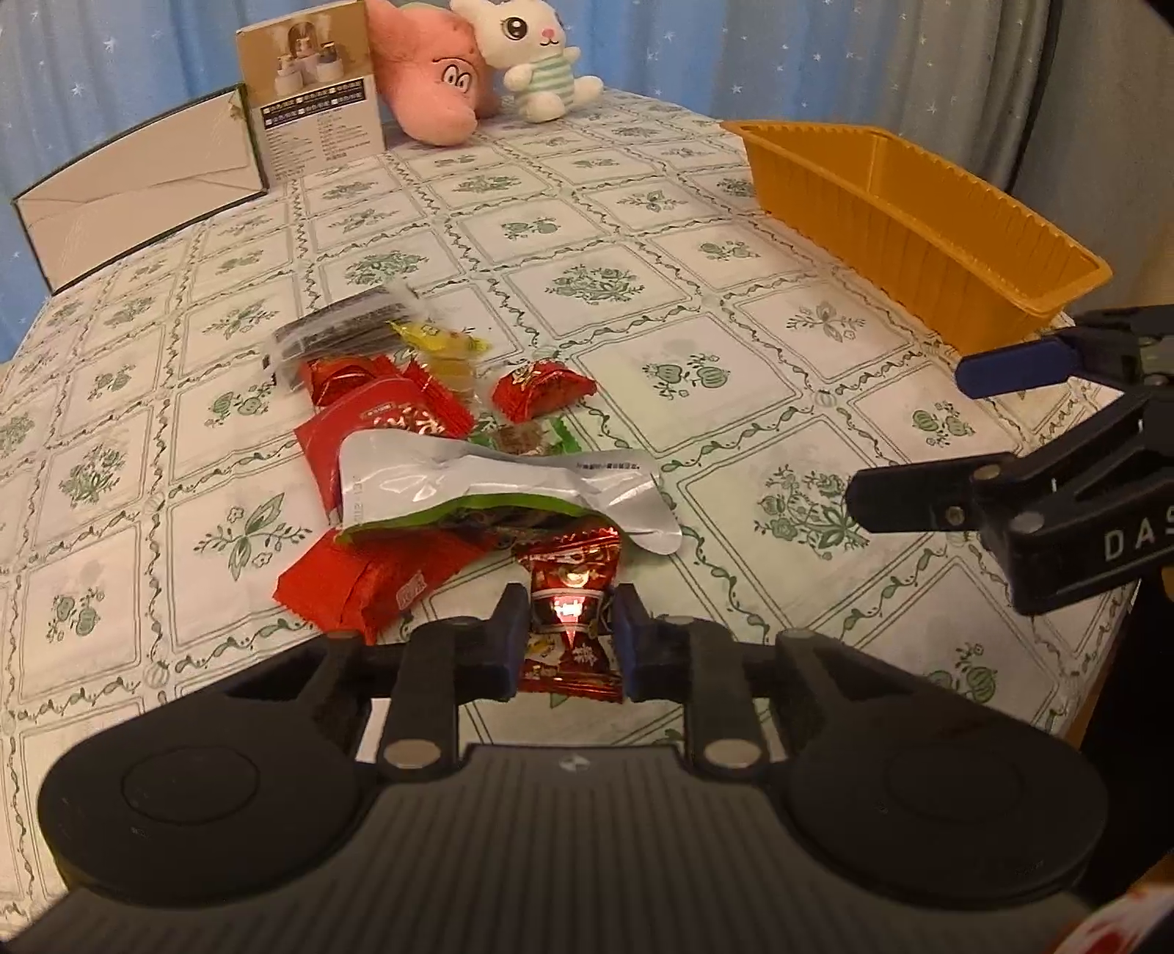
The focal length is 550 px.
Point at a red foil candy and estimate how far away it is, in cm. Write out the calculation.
Location: (544, 385)
Edge pixels: (495, 405), (577, 373)
Size in the image = √((577 - 495)² + (405 - 373)²) = 88 px
Real size ≈ 3.7 cm
Distance from the camera = focal length · real size / size in the image = 550 · 3.7 / 88 = 23.1 cm
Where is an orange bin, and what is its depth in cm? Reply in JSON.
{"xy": [952, 260], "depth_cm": 22.4}
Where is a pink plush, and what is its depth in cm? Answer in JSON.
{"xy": [434, 78], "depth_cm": 46.1}
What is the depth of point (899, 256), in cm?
26.6
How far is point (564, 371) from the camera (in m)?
0.221
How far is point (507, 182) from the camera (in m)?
0.399
